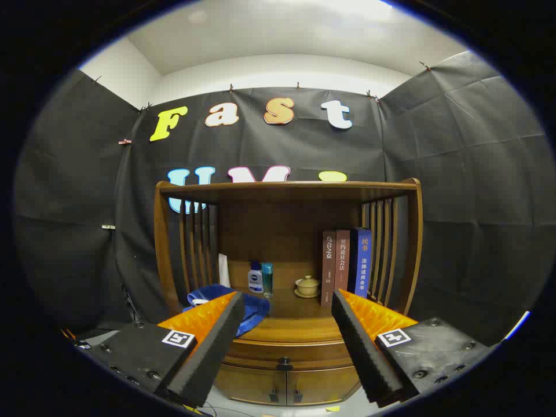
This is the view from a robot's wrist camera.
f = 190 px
Input: Taking depth into account, what's the distance between the wooden cabinet located at (288, 341) and the rounded tan lidded cup located at (307, 286)?
1: 9.8 inches
2: 20.7 inches
Output: 1
Input: The wooden cabinet located at (288, 341) vs the rounded tan lidded cup located at (307, 286): is the first one nearer the camera?
1: Yes
2: No
Output: 1
Input: From the camera's point of view, is the crumpled blue cloth located at (253, 310) more than 30 inches away?
1: No
2: Yes
Output: 1
Input: I'm trying to figure out if pixel (424, 229) or pixel (307, 89) is closer to the camera. Which?
1: pixel (307, 89)
2: pixel (424, 229)
Output: 2
Input: how far away is pixel (200, 266) from the camera in this shot
1: 36.5 inches
2: 11.0 inches
3: 20.1 inches
4: 6.1 inches
Output: 3
